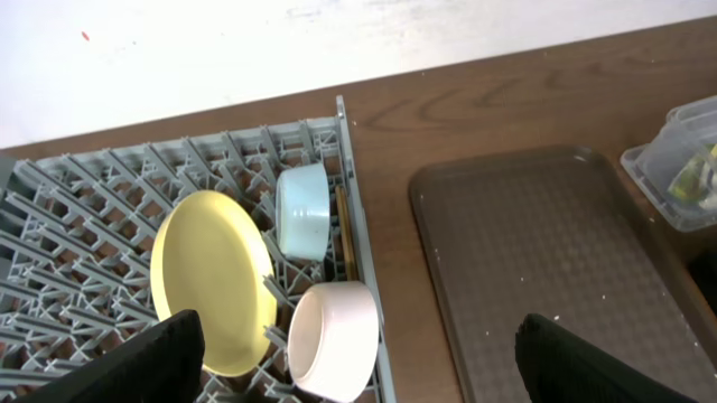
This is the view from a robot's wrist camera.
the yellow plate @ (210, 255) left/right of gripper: Left.
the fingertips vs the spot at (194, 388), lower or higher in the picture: Higher.
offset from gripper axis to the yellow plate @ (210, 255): Left: 16 centimetres, then down: 15 centimetres.
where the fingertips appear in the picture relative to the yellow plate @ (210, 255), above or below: Below.
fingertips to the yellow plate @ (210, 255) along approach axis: 25 centimetres.
